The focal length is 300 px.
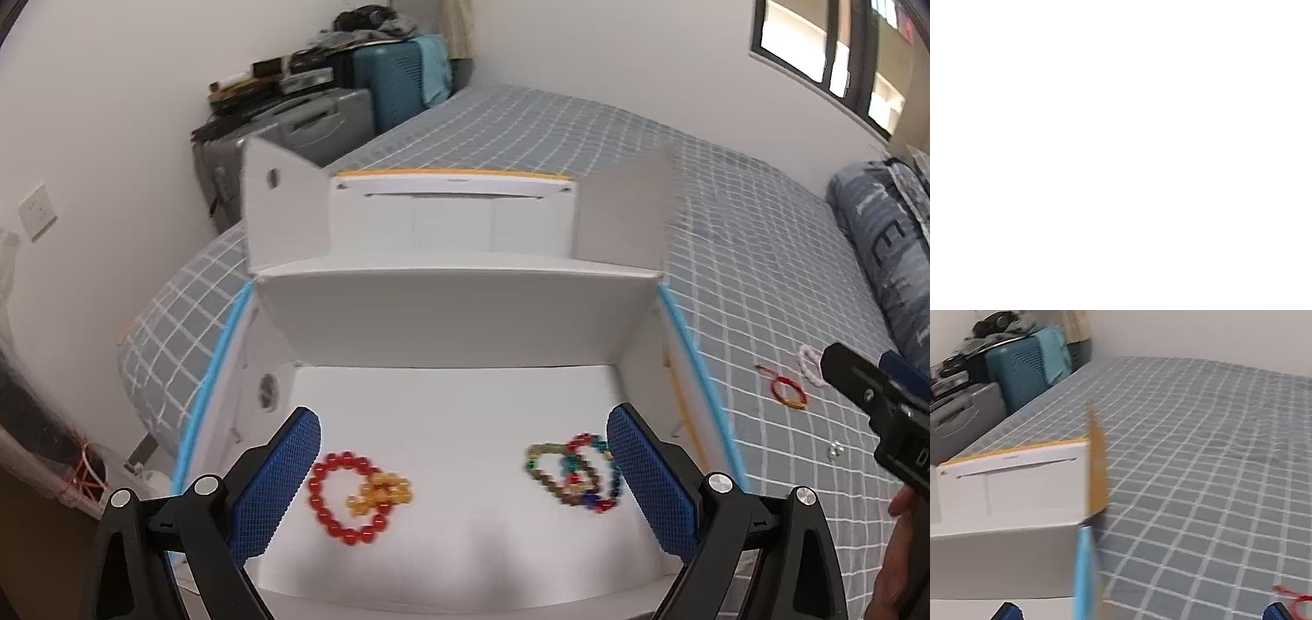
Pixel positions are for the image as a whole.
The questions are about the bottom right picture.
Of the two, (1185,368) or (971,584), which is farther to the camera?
(1185,368)

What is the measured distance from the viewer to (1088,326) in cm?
124.4

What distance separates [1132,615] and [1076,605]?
5.24 inches

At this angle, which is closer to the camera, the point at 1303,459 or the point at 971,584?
the point at 971,584

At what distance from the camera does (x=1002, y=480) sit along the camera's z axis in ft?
1.696

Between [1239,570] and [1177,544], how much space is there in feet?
0.317

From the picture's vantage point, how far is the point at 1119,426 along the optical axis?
31.53 inches

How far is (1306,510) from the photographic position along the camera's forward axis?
0.440m

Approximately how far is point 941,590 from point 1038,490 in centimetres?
24.1

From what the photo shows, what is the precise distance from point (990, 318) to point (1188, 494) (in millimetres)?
1037

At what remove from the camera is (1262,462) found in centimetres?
59.0

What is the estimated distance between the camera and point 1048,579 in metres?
0.321

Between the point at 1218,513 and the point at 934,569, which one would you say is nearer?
the point at 934,569

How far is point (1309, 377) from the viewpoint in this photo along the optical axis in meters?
0.943

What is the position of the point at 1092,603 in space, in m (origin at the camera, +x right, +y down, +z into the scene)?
(-0.027, 0.123, 0.244)

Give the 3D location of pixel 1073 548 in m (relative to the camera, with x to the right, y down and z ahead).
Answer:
(-0.050, 0.084, 0.294)

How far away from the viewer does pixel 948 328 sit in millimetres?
964
